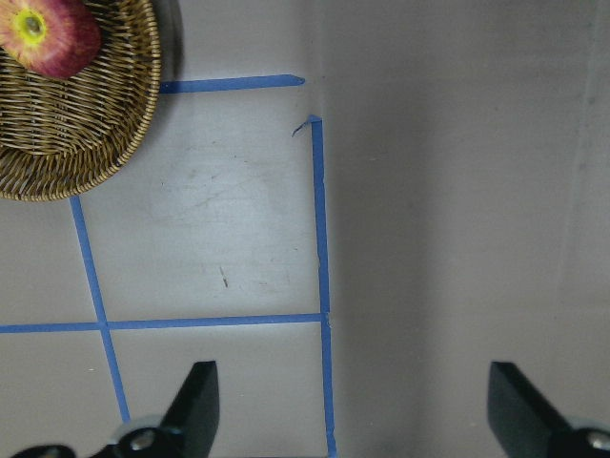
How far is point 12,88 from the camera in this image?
0.388 metres

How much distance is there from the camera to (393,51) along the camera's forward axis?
14.94 inches

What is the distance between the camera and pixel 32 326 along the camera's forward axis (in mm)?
480

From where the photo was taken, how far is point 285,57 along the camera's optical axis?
1.255ft

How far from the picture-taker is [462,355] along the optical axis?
486 millimetres

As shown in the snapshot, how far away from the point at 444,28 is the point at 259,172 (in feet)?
0.664

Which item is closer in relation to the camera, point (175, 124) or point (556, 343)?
point (175, 124)

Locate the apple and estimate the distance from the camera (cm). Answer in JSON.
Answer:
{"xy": [47, 33], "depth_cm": 31.7}

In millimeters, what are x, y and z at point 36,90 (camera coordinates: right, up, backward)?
(-242, 121, -388)

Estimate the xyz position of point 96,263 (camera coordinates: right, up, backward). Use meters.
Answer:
(-0.220, -0.036, -0.453)

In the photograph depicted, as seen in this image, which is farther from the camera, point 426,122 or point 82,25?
point 426,122

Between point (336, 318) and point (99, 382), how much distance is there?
281 millimetres

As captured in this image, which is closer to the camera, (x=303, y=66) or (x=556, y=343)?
(x=303, y=66)

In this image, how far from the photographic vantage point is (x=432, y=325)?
1.554ft

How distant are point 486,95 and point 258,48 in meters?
0.203

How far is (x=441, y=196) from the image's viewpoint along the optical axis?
16.68 inches

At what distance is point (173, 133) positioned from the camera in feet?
1.332

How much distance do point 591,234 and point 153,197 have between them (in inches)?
16.82
